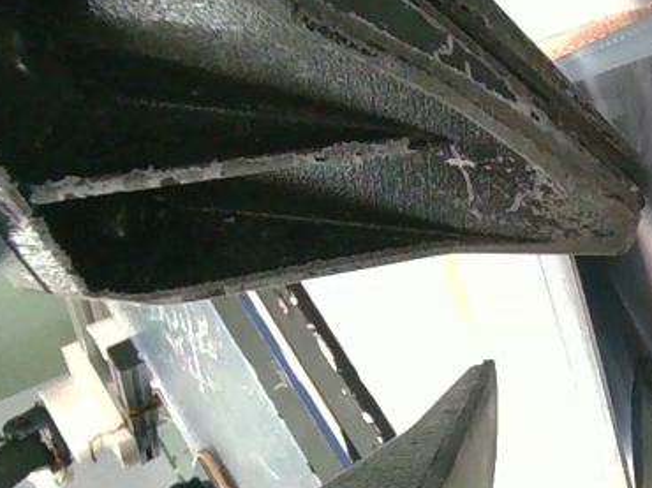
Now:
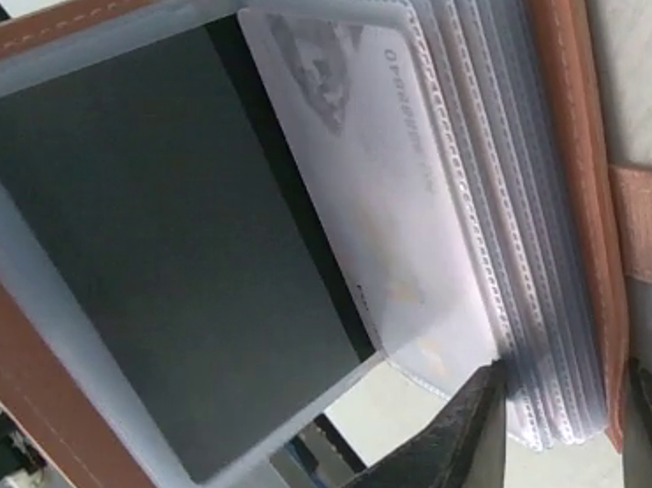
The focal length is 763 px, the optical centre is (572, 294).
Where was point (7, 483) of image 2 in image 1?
[30, 480]
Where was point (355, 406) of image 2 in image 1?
hidden
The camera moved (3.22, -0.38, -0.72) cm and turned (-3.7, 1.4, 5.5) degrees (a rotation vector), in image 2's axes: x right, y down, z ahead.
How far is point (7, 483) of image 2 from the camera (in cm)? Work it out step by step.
Match in image 1: (30, 480)
Lens distortion: too large to triangulate
Estimated depth ≈ 95.0 cm
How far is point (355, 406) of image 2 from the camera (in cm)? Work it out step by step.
Match in image 1: hidden, so can't triangulate
Estimated depth ≈ 29.4 cm
